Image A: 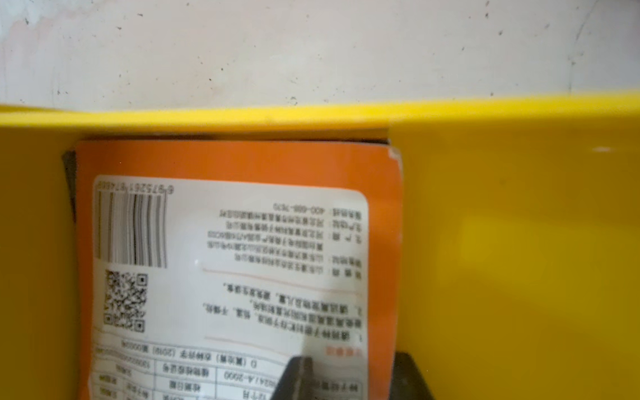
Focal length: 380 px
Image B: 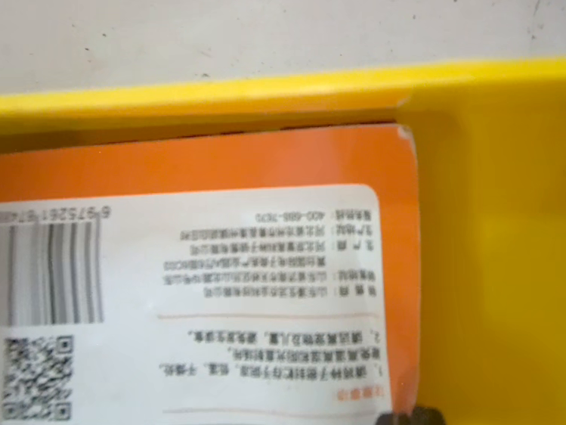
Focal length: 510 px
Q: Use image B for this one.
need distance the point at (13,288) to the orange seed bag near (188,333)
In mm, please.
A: 42
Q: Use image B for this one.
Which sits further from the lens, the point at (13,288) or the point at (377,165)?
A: point at (13,288)
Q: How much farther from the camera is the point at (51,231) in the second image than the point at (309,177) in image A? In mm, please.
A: 28
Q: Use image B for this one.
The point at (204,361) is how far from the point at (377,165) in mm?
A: 56
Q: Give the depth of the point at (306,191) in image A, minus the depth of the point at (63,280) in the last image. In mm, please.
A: -28
